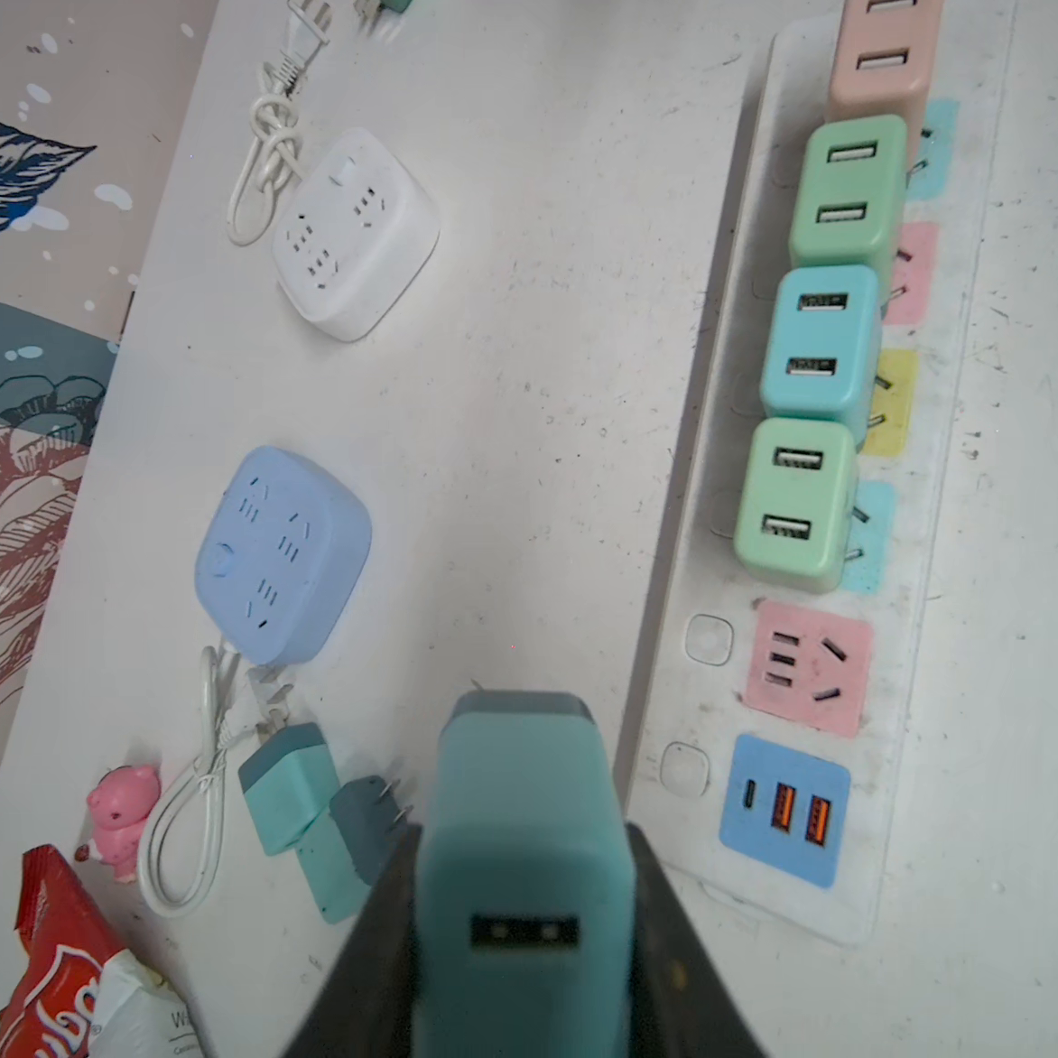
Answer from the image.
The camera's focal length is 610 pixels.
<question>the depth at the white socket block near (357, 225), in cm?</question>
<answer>It's about 34.5 centimetres away.</answer>
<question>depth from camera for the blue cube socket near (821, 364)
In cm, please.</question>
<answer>That's 17.0 centimetres.</answer>
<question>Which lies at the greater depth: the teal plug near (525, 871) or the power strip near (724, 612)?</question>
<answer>The power strip is further away.</answer>
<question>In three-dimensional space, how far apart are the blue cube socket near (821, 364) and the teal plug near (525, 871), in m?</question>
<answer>About 0.152 metres, straight-line.</answer>
